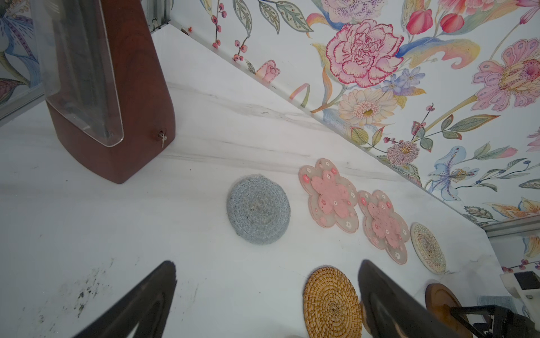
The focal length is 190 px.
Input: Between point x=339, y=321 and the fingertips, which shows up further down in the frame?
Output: Point x=339, y=321
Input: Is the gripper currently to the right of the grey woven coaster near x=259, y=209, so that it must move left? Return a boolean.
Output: True
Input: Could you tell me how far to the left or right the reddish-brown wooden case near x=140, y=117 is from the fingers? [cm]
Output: left: 13.5
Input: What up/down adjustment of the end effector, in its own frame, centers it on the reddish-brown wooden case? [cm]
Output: up: 3.8
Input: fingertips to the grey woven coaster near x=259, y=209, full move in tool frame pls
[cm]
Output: left: 1.0 / down: 10.6 / forward: 17.8
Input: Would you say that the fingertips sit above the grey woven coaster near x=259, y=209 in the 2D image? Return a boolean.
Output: False
